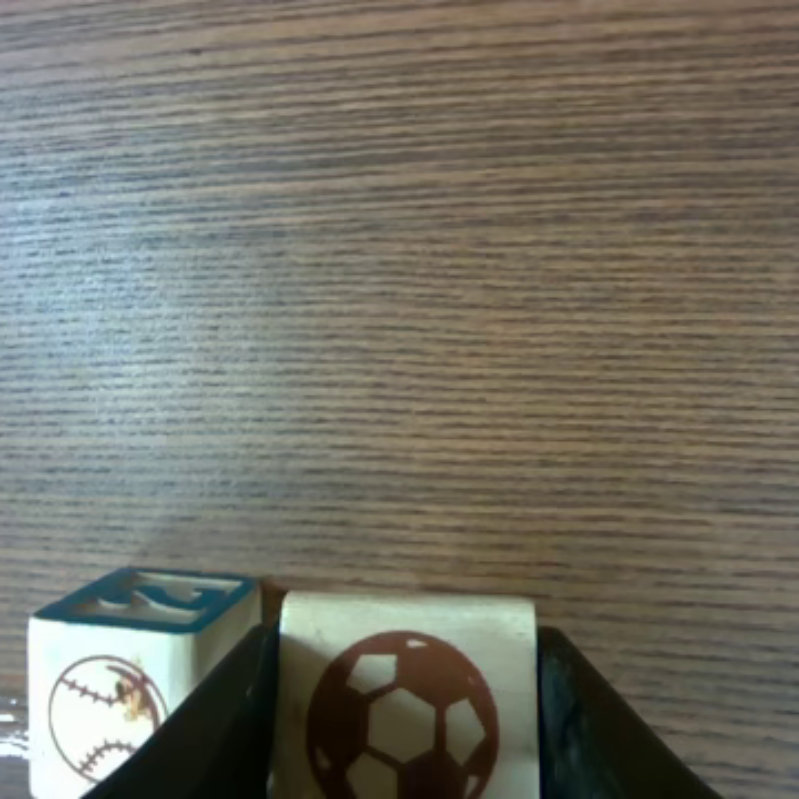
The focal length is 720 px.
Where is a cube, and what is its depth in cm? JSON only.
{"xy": [407, 686], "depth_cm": 8.3}
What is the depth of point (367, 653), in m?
0.084
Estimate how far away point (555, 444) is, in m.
0.128
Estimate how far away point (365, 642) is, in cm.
8.5
